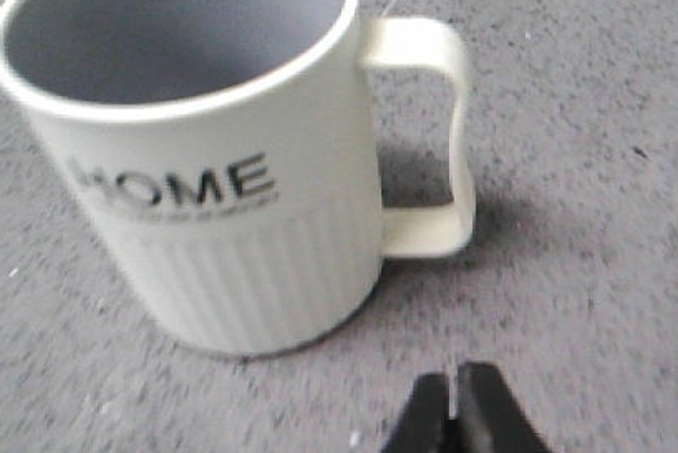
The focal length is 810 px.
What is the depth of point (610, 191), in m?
0.273
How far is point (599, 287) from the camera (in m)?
0.246
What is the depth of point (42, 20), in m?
0.192
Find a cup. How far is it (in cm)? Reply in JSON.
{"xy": [183, 62], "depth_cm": 22.9}
